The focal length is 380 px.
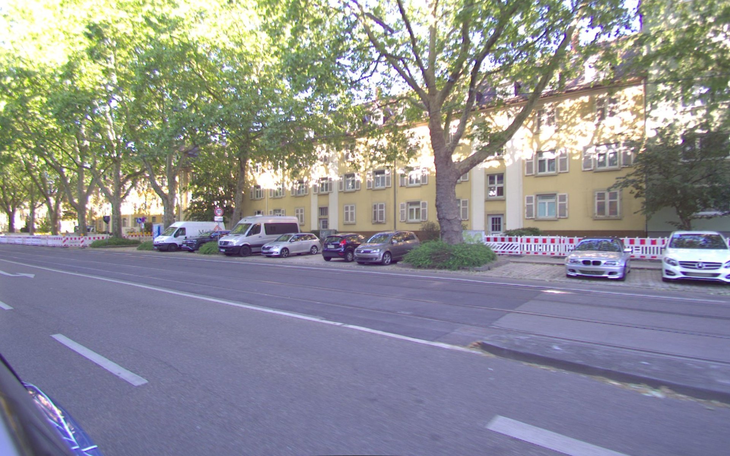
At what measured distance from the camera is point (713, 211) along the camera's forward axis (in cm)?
2043

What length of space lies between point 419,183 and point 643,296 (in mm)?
23486

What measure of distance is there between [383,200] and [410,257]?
673 inches

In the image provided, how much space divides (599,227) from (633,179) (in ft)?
17.1

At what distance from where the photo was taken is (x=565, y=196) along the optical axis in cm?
2477

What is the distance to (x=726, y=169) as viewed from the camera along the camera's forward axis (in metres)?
16.9

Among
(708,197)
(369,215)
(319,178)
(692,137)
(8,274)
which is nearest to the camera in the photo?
(8,274)

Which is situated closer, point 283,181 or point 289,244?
point 289,244

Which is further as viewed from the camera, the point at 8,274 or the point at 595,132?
the point at 595,132

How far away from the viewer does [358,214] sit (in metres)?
35.1

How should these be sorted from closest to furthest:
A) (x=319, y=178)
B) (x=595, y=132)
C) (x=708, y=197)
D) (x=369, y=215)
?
1. (x=708, y=197)
2. (x=595, y=132)
3. (x=369, y=215)
4. (x=319, y=178)

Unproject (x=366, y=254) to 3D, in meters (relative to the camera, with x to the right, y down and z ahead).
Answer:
(0.34, 1.26, 17.46)

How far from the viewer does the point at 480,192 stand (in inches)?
1103

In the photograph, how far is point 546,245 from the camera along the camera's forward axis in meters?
19.8

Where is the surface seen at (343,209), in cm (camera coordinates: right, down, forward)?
(-156, -158, 3615)

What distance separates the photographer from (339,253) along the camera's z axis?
19196 mm

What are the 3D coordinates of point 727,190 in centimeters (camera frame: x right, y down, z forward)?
(1716, -166, 1767)

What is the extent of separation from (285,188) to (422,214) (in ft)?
55.3

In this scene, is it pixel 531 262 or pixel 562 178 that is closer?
pixel 531 262

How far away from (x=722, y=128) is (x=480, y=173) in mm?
13137

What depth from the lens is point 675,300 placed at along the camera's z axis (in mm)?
7743

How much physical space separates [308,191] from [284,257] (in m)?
16.9

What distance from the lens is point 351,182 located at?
36.1 m
